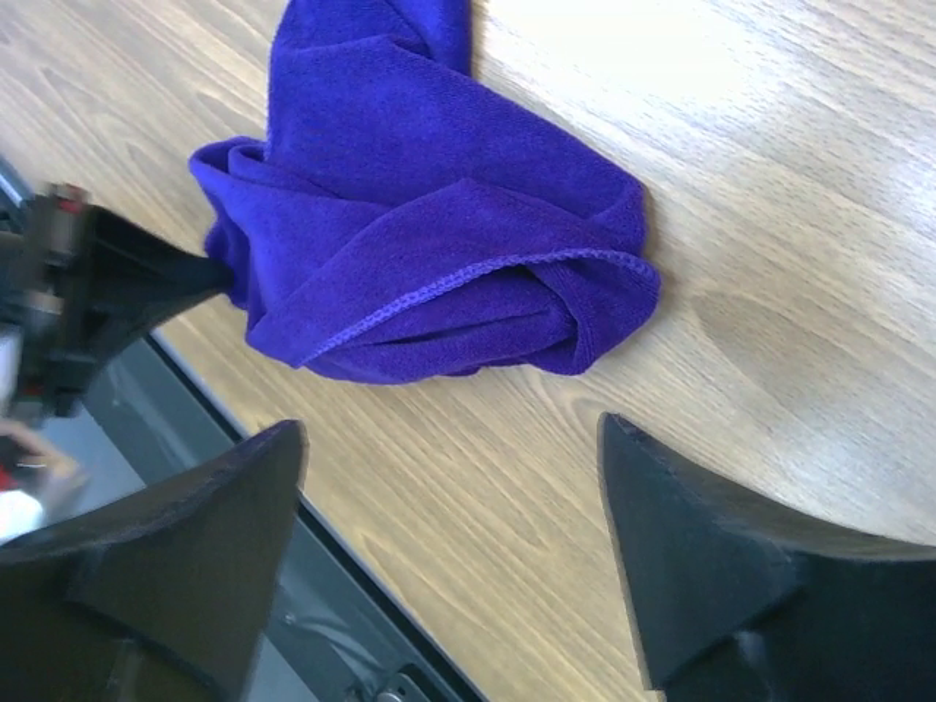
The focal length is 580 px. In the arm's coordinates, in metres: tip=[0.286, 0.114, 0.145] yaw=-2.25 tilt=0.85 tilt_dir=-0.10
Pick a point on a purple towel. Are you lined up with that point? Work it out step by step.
Purple towel: at (424, 249)
Going straight down, the gripper lands at: (584, 364)
Offset right in the picture ≈ -0.056 m
Offset up in the picture ≈ 0.045 m
Picture right, in the arm's axes = (cos(yaw), sin(yaw)) = (cos(-2.25), sin(-2.25)) = (-0.628, -0.778)
Picture up, in the arm's axes = (-sin(yaw), cos(yaw)) = (0.778, -0.628)
Move = offset right × picture right + offset up × picture up = -0.056 × (-0.628, -0.778) + 0.045 × (0.778, -0.628) = (0.070, 0.015) m
Target = tip + move = (0.286, 0.114) + (0.070, 0.015) = (0.356, 0.129) m
Length of the move = √(0.070² + 0.015²) = 0.072 m
Lined up (within 0.02 m)? 0.072 ≥ 0.02, so no
